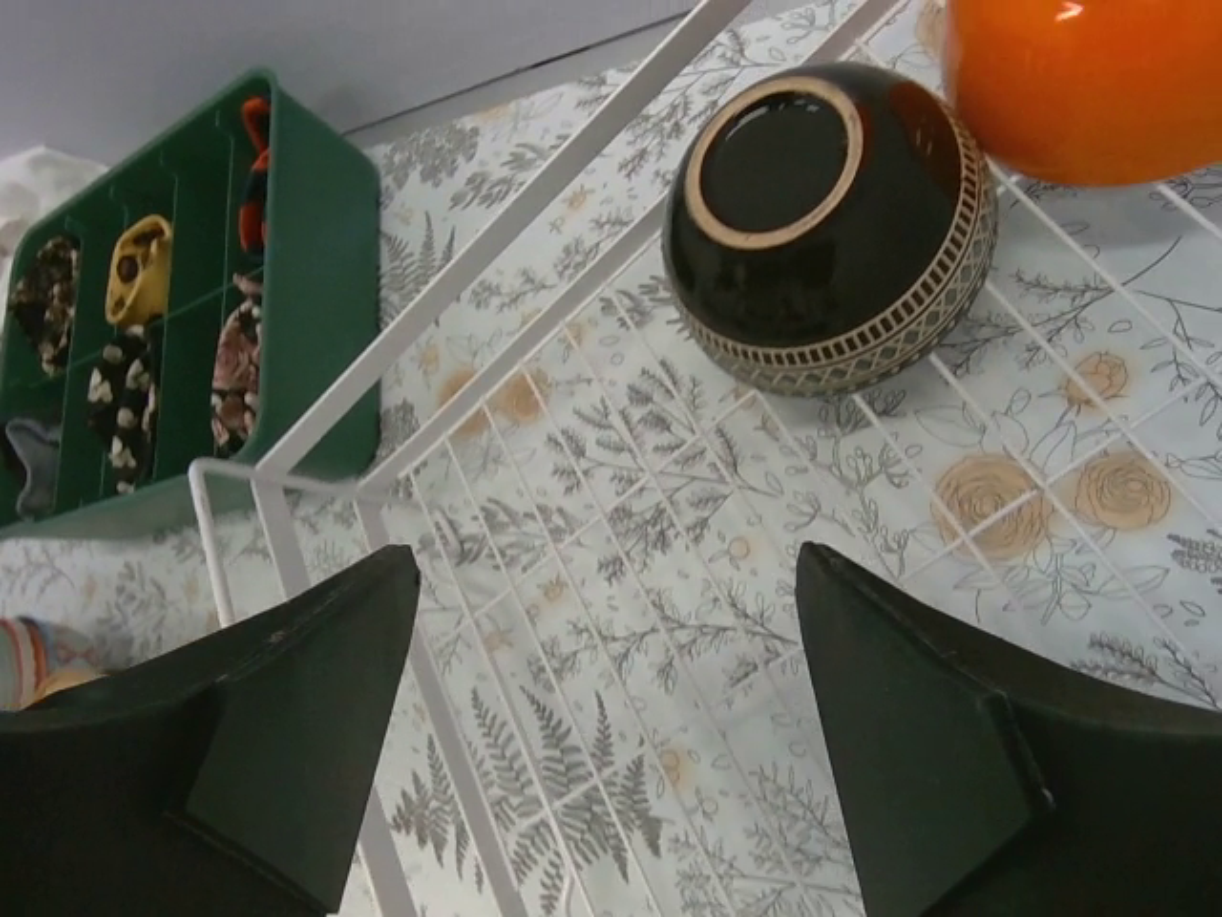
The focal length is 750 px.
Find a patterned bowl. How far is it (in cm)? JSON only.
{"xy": [829, 237], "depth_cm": 20.9}
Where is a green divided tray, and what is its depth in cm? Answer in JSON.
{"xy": [188, 176], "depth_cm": 48.1}
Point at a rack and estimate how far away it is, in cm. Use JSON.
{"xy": [392, 505], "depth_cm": 42.2}
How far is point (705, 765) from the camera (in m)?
0.305
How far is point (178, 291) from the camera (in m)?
0.461
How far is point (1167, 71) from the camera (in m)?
0.193
